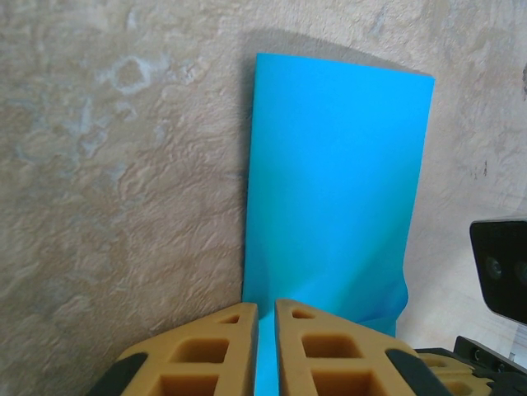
Gripper needs to face the teal paper at [339, 128]. What's the shift across and up/down?
2.3 centimetres to the right, 4.8 centimetres up

Along the approach axis only, how far from the fingertips to the teal paper at [339, 128]?
2.5 centimetres

